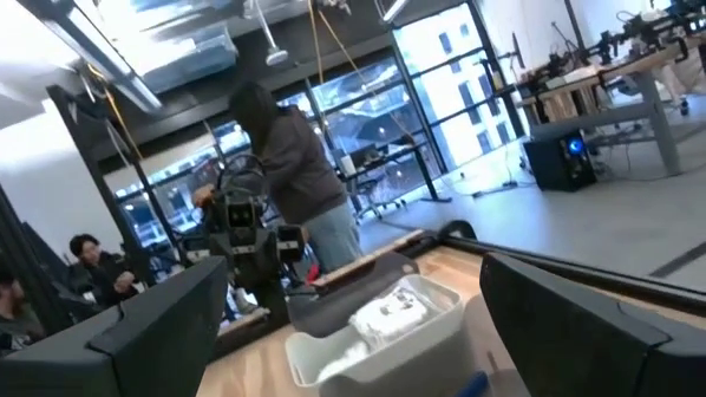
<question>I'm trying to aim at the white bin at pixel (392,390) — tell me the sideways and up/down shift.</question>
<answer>Right by 53 millimetres and down by 237 millimetres.</answer>
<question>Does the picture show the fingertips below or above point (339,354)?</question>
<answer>Above.</answer>
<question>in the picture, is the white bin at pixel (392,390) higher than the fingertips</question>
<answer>No.</answer>
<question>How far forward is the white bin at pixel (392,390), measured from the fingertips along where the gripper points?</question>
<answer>About 192 millimetres.</answer>
